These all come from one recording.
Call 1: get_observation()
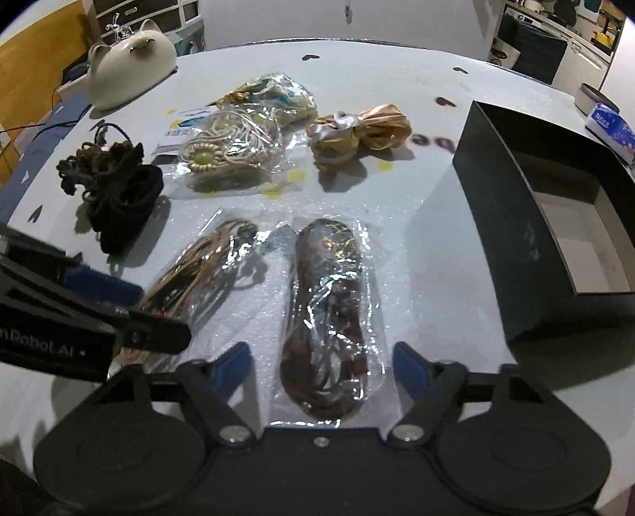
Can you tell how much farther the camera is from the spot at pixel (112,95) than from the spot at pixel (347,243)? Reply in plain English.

From the camera, the spot at pixel (112,95) is more distant than the spot at pixel (347,243) by 14.0 cm.

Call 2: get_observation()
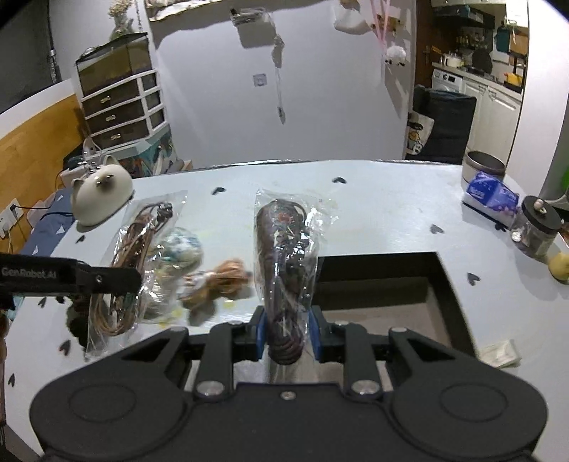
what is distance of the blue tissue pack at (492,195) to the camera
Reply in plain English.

The blue tissue pack at (492,195) sits 39.8 cm from the camera.

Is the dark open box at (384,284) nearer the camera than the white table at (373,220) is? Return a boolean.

True

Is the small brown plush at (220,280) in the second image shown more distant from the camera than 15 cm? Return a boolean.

True

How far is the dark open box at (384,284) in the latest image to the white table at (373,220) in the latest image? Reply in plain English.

Straight-line distance, the dark open box at (384,284) in the latest image to the white table at (373,220) in the latest image: 15.9 cm.

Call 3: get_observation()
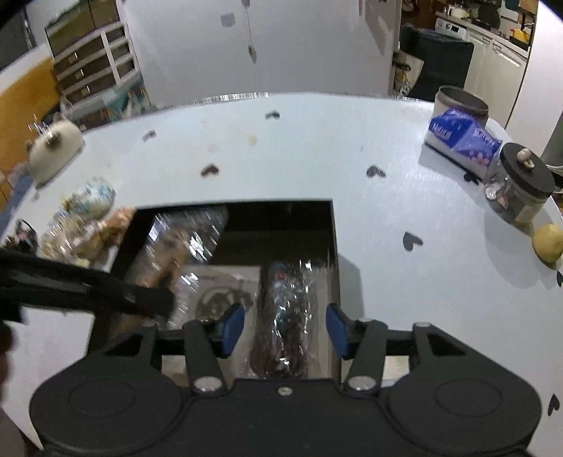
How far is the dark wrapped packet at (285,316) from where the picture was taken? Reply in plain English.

The estimated depth of the dark wrapped packet at (285,316) from the camera is 22.2 cm.

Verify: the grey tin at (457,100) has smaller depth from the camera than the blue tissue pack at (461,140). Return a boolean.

False

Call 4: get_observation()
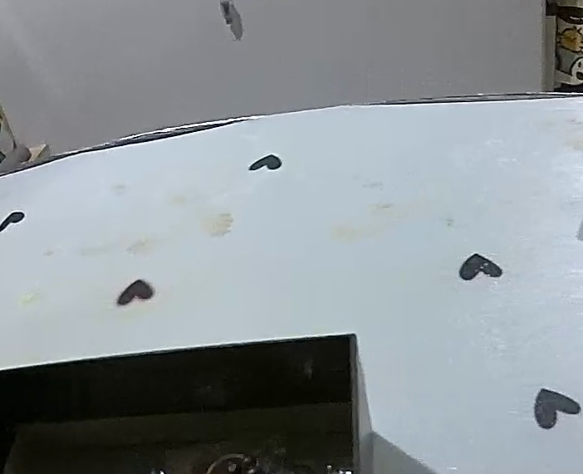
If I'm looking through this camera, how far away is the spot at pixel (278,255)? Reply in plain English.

The range from the camera to the spot at pixel (278,255) is 42.6 cm.

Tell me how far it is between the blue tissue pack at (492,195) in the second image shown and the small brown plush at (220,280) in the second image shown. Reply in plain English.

Going straight from the blue tissue pack at (492,195) in the second image shown to the small brown plush at (220,280) in the second image shown covers 51.0 cm.

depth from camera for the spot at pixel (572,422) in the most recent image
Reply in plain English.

The depth of the spot at pixel (572,422) in the most recent image is 27.3 cm.

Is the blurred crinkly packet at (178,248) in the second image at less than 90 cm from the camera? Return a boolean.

True

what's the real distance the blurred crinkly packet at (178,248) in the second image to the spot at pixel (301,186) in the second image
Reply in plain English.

The estimated distance from the spot at pixel (301,186) in the second image to the blurred crinkly packet at (178,248) in the second image is 27.7 cm.

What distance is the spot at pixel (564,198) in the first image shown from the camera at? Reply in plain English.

The spot at pixel (564,198) in the first image shown sits 22.4 cm from the camera.

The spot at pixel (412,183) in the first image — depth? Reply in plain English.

In camera coordinates, the spot at pixel (412,183) in the first image has a depth of 22.8 cm.

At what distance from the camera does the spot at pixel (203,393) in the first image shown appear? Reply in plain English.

In camera coordinates, the spot at pixel (203,393) in the first image shown has a depth of 7.0 cm.

